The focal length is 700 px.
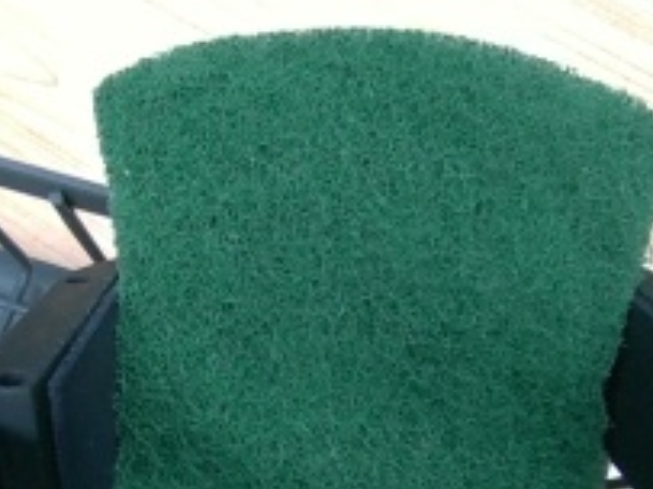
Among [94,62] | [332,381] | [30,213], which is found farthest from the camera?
[94,62]

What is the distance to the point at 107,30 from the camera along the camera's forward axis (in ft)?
0.867

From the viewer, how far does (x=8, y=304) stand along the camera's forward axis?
18.0 cm

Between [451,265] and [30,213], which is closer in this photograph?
[451,265]

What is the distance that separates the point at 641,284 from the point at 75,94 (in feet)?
0.713

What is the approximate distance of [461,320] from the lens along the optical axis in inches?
3.12

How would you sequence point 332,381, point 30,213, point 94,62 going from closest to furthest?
point 332,381 → point 30,213 → point 94,62

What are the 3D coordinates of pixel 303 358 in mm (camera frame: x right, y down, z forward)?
(-3, 13, 78)

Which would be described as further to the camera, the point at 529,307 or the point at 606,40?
the point at 606,40

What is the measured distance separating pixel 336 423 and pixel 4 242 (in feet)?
0.377

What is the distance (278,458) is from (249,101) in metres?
0.040

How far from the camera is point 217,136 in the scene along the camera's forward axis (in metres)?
0.080

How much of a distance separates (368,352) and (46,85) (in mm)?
217

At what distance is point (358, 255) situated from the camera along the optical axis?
0.259 ft

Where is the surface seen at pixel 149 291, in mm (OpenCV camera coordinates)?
(-20, 5, 80)

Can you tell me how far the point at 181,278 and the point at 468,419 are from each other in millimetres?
36

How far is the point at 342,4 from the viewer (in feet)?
0.894

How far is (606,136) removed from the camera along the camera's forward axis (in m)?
0.083

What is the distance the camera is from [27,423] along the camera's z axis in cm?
6.4

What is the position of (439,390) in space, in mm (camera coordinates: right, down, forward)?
(13, 17, 79)

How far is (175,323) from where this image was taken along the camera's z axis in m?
0.079

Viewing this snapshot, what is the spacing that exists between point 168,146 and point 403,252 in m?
0.029
